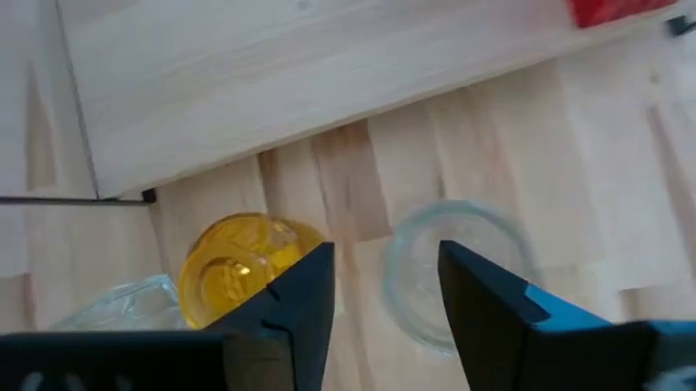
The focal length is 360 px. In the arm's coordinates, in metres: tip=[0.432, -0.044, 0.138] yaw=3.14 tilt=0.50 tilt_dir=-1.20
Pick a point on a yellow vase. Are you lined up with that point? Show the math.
Yellow vase: at (252, 244)
Going straight down, the gripper lands at: (409, 243)
Error right in the image ≈ -0.075 m
Error up in the image ≈ 0.001 m
Image right, in the arm's axes = (cos(yaw), sin(yaw)) = (cos(3.14), sin(3.14)) = (-1.000, 0.002)
Image up, in the arm's axes = (-sin(yaw), cos(yaw)) = (-0.002, -1.000)
Move = error right · image right + error up · image up = -0.075 · (-1.000, 0.002) + 0.001 · (-0.002, -1.000) = (0.075, -0.001) m
Target = tip + move = (0.432, -0.044) + (0.075, -0.001) = (0.507, -0.045) m
Length of the move = √(0.075² + (-0.001)²) = 0.075 m
Lined up (within 0.02 m)? 0.075 ≥ 0.02, so no
